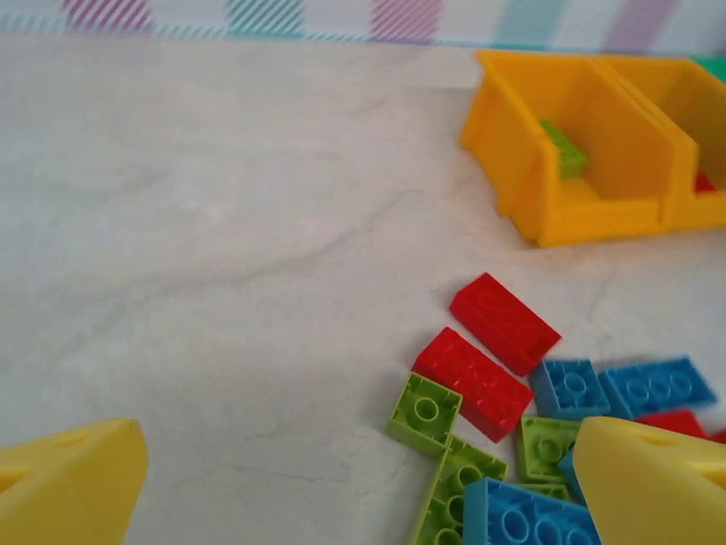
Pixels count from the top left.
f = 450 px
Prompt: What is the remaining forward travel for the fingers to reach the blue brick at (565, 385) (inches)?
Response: about 5 inches

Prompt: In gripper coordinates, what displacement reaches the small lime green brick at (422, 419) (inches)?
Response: right 1 inch, then down 4 inches, then forward 4 inches

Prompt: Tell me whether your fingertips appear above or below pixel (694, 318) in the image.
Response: below

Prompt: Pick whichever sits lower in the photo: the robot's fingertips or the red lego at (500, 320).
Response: the robot's fingertips

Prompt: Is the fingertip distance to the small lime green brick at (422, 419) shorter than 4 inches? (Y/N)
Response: N

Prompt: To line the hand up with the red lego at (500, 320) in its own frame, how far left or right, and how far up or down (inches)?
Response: right 4 inches, then down 3 inches

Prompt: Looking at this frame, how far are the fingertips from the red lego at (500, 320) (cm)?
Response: about 21 centimetres

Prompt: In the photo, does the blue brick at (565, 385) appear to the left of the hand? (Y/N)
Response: N

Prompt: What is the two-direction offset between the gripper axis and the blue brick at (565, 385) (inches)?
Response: right 5 inches, then down 4 inches

